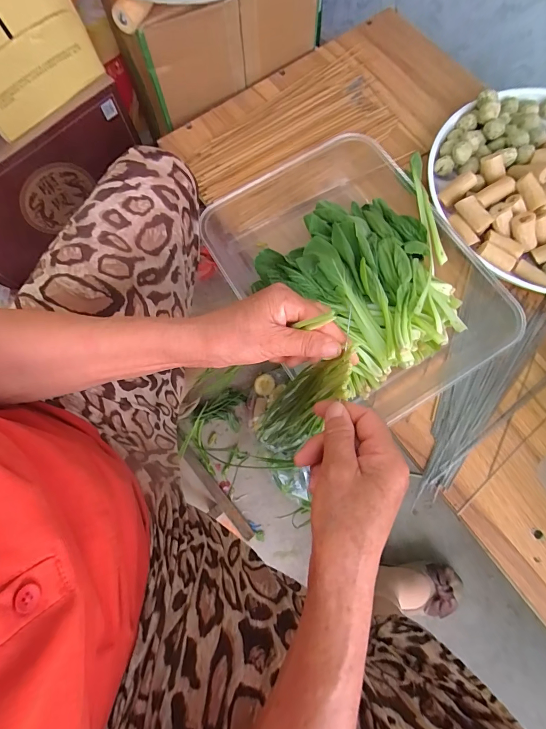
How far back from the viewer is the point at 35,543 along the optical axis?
0.18 m

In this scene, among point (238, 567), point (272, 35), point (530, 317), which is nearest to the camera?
point (238, 567)

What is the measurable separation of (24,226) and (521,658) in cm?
118.0

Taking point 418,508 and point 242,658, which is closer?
point 242,658

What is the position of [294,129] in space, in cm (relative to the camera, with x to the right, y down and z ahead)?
(3.3, -37.2, 56.0)

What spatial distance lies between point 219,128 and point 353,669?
2.219ft

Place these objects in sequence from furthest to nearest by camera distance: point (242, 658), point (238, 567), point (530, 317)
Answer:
1. point (530, 317)
2. point (238, 567)
3. point (242, 658)

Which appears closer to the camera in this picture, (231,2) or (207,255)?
(231,2)

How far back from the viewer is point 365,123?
561mm

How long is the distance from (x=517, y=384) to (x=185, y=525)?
43.9 cm

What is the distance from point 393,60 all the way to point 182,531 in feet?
2.64

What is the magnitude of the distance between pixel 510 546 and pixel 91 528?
1.433 feet

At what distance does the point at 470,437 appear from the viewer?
42.9 centimetres

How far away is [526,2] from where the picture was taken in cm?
65.5

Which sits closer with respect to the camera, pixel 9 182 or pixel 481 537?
pixel 481 537

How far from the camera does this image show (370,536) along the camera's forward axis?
8.54 inches

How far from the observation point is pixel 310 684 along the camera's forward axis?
19.9cm

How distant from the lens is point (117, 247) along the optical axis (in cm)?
37.7

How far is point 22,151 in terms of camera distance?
59.1 centimetres

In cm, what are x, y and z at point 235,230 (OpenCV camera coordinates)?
(-5.4, -19.6, 51.8)

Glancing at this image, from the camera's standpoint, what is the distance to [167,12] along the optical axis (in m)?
0.46

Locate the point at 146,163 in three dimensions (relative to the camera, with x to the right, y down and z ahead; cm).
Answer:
(-13.9, -22.2, 39.1)

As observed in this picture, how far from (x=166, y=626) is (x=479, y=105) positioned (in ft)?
2.46
